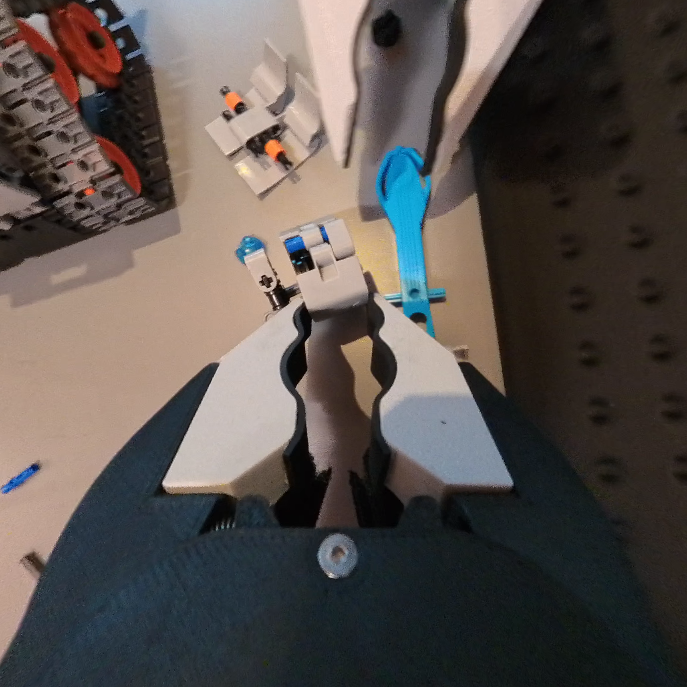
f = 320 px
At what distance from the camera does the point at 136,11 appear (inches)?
7.7 inches
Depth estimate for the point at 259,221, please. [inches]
6.9 inches
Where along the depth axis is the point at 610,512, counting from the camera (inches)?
4.8 inches
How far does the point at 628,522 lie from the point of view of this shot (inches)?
4.7 inches
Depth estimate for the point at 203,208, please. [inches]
7.1 inches
